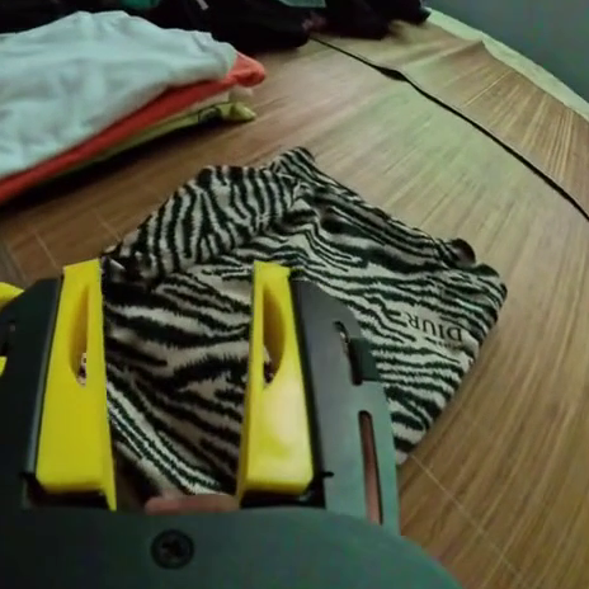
- closest to cam between the surface at <250, 194> and the surface at <315, 562>?
= surface at <315, 562>
- closest to cam between the surface at <217, 442> and the surface at <463, 201>?
= surface at <217, 442>
- closest to cam between the surface at <142, 42> and the surface at <328, 55>?
= surface at <142, 42>
- What's the depth of the surface at <391, 32> in this frame? In cm, please. Just the number.
= 89.4
- Please compute the straight-line distance between the surface at <217, 442> and the surface at <328, 55>. In cm, please. Just the number.
= 81.0
